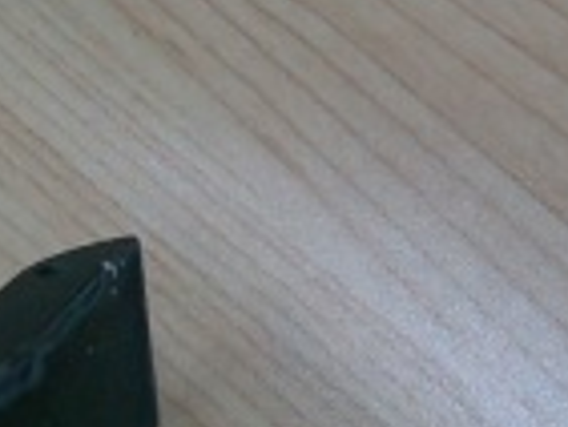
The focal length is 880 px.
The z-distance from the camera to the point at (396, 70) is 12.5 cm.
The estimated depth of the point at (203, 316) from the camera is 11.1 cm.
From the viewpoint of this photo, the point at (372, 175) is 11.7 cm away.
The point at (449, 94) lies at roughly 12.1 cm from the camera.
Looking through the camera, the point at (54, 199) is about 12.2 cm away.
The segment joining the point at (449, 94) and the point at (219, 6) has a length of 3.8 cm.
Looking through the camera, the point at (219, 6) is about 13.6 cm away.
